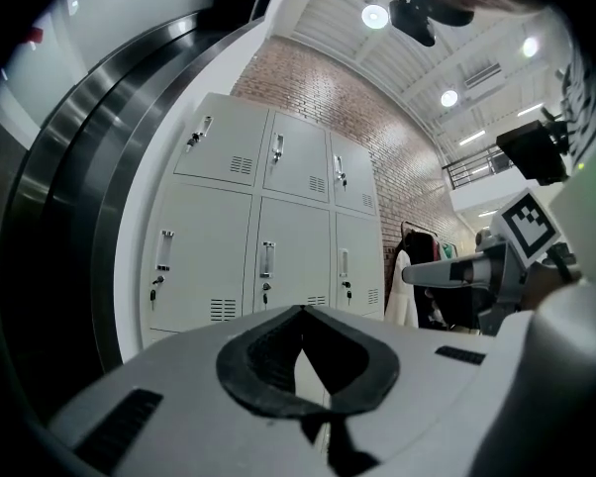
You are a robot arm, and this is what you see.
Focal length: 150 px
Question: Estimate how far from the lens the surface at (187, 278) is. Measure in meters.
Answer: Its depth is about 0.337 meters.

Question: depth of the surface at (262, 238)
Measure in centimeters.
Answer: Depth: 44.3 centimeters.

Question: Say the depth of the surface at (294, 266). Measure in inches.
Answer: It's 18.5 inches away.

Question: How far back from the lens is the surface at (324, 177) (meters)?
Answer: It's roughly 0.586 meters from the lens.

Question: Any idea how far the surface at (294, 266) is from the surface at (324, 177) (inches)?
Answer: Around 15.0 inches.

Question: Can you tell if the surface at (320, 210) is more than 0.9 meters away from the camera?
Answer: no

